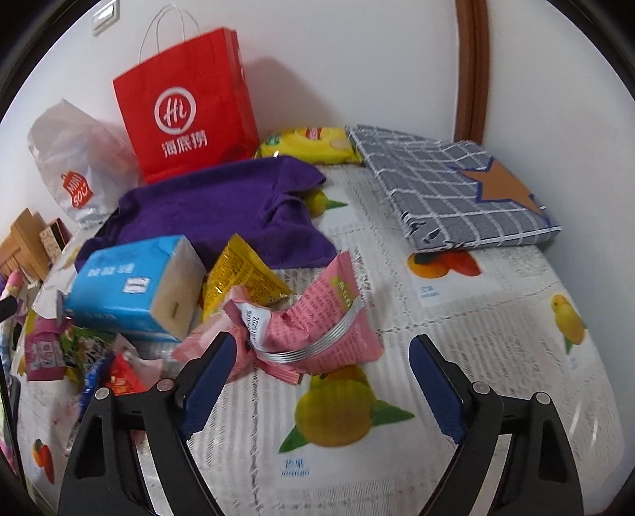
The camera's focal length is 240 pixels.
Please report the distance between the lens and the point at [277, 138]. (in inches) About 14.9 inches
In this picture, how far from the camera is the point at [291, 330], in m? About 0.128 metres
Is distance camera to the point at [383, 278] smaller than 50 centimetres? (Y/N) Y
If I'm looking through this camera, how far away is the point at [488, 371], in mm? About 142 millimetres
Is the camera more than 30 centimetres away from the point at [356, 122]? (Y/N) Y
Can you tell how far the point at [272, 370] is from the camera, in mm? About 156 millimetres
